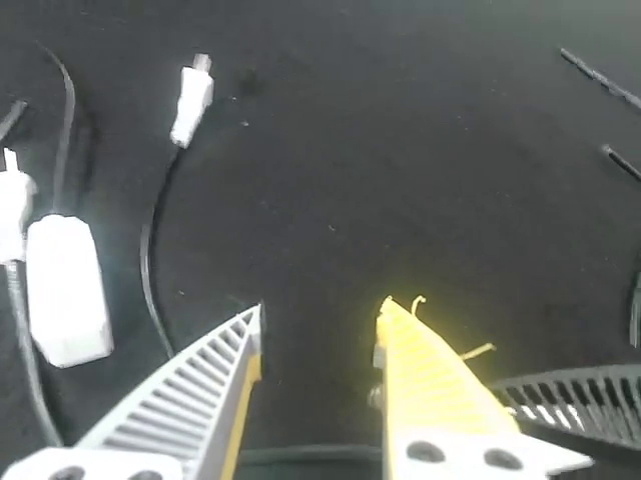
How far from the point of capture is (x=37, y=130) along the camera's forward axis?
0.228 meters

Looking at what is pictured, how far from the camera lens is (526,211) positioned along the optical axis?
0.266 metres

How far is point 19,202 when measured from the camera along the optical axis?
0.636 feet

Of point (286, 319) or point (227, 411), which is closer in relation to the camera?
point (227, 411)

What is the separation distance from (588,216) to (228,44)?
0.246m

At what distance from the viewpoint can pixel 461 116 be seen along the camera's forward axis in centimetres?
30.2

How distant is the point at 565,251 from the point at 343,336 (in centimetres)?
14.2

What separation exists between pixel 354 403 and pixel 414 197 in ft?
0.392

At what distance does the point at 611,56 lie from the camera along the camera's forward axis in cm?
38.5

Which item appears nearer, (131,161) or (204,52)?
(131,161)

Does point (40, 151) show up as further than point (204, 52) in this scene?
No

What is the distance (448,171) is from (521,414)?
169 mm

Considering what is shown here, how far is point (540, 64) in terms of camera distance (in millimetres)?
357

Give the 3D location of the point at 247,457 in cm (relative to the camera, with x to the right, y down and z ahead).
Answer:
(-2.3, 8.3, 17.1)

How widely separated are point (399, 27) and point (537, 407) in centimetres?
29.7

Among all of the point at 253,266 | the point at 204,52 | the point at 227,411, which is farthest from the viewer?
the point at 204,52

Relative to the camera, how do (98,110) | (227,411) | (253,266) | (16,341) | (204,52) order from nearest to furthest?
1. (227,411)
2. (16,341)
3. (253,266)
4. (98,110)
5. (204,52)

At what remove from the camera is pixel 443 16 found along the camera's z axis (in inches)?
14.34

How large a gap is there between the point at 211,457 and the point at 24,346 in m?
0.132

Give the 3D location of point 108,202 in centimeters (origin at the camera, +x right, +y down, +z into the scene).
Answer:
(-9.5, -1.5, 21.5)

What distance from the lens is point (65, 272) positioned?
166 mm

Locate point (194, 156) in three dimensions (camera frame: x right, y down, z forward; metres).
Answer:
(-0.060, -0.041, 0.241)

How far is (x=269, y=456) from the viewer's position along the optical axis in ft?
0.566
